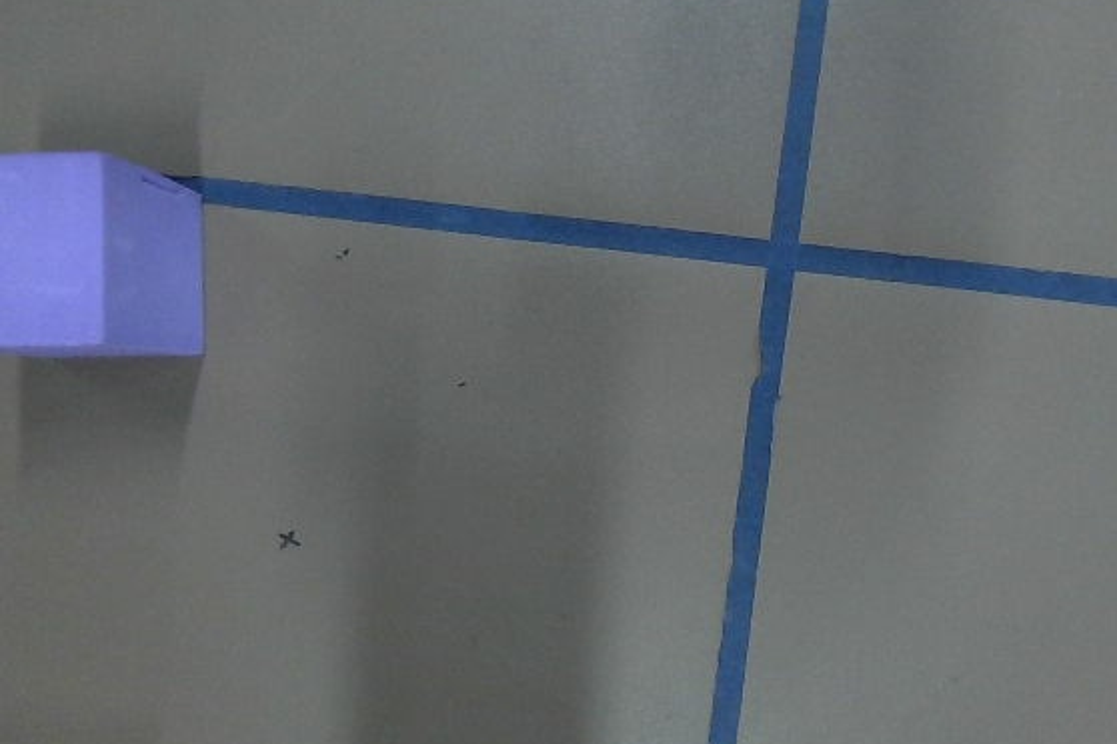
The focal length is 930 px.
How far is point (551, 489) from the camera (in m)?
0.335
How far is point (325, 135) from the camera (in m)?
0.340
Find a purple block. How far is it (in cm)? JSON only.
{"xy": [91, 255], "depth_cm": 28.1}
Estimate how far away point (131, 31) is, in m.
0.343
